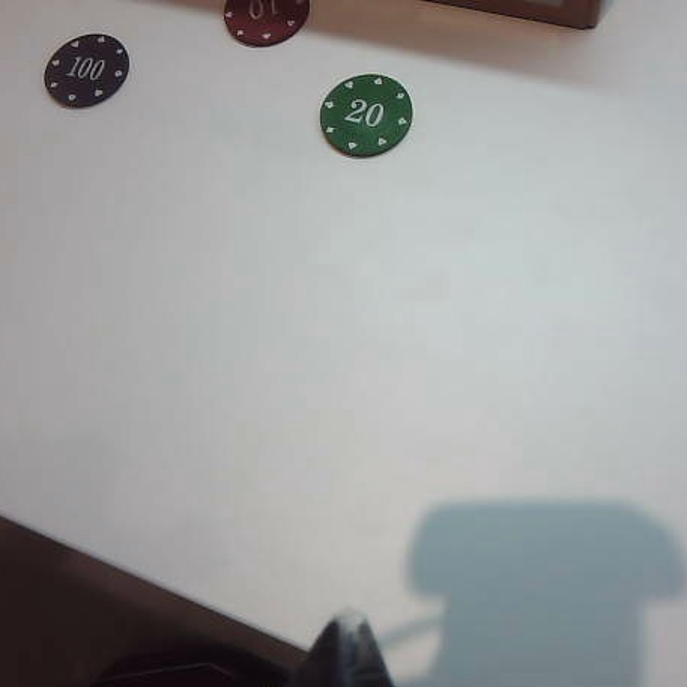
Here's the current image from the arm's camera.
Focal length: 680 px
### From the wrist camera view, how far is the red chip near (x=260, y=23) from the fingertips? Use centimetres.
28.6 centimeters away.

